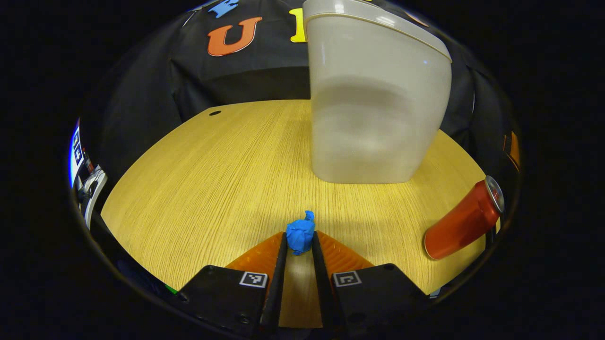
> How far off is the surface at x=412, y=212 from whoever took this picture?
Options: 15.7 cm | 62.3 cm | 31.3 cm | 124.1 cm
15.7 cm
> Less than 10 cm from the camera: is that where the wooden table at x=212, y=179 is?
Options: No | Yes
No
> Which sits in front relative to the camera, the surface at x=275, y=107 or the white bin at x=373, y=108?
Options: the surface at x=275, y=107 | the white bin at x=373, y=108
the white bin at x=373, y=108
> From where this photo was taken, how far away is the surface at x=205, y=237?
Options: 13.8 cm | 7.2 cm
13.8 cm
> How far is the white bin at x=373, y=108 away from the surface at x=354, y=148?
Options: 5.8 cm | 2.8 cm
5.8 cm
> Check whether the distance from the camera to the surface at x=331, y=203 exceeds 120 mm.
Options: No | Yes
Yes
